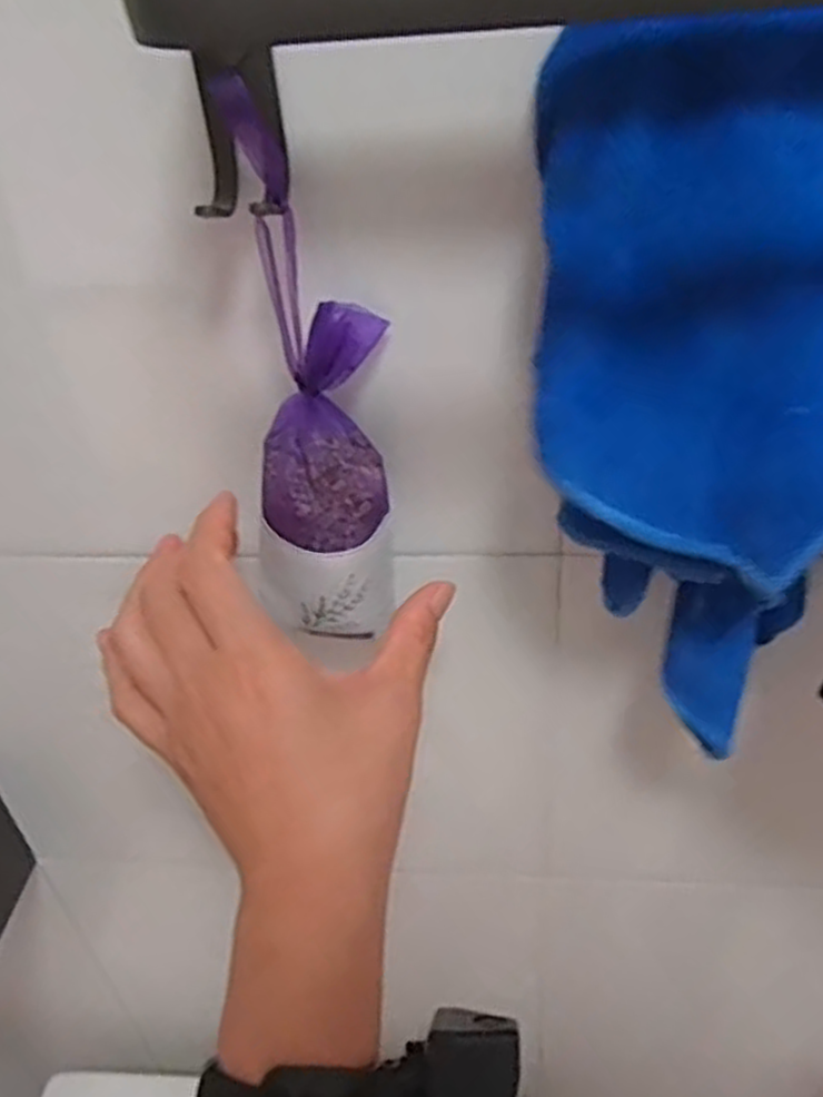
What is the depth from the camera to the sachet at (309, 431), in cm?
31.3
